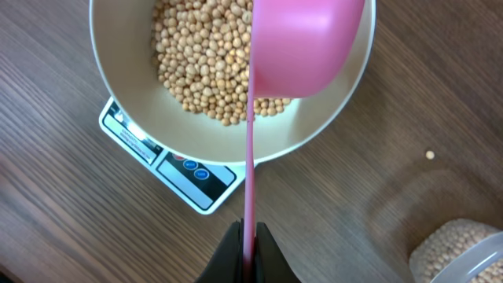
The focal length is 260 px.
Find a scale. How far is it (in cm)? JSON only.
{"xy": [203, 183], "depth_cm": 25.4}
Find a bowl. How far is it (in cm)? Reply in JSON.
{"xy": [194, 137], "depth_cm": 18.5}
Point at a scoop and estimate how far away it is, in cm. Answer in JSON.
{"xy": [304, 30], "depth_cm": 10.2}
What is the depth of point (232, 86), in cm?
20.0
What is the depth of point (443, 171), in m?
0.24
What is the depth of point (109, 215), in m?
0.29
